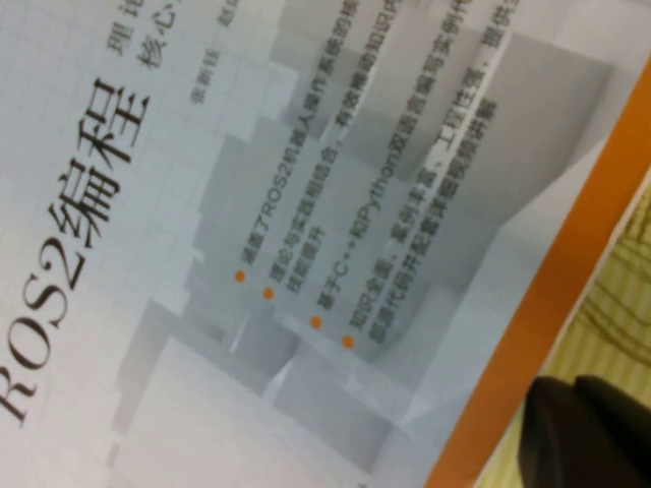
Less than 6.9cm between the lens and the point at (619, 248)? (Y/N) N
Depth estimate for the point at (603, 299), please. 13.0cm
I'm wondering how far the point at (615, 357) is from the point at (599, 298). 1.3cm
